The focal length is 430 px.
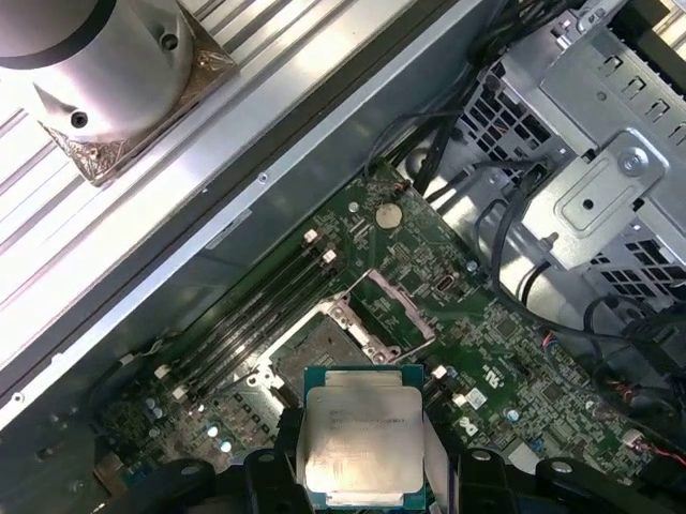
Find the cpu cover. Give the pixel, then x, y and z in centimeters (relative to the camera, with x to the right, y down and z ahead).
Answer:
(416,315), at (5.7, 4.0, 32.1)

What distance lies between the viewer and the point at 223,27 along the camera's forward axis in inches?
14.54

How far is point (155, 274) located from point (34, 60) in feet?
0.634

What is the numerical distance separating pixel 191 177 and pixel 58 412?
0.653 feet

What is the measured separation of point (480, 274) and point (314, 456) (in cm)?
21.4

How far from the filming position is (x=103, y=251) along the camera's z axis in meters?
0.356

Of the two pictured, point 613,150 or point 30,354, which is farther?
point 613,150

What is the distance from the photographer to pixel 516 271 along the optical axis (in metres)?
0.336

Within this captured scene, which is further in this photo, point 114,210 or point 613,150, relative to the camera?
point 114,210

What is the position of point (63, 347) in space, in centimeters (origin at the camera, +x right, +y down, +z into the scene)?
(-11.6, 3.6, 17.7)

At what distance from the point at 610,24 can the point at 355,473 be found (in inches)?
11.28

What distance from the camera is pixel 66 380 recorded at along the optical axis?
23.2 cm

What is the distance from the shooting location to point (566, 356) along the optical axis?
0.318 meters

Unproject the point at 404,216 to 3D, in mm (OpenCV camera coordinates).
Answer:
(49, -35, 327)

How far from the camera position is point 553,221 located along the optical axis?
243mm

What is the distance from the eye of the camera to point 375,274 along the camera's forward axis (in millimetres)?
324

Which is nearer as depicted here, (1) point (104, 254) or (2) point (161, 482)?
(2) point (161, 482)

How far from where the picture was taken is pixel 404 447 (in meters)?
0.153
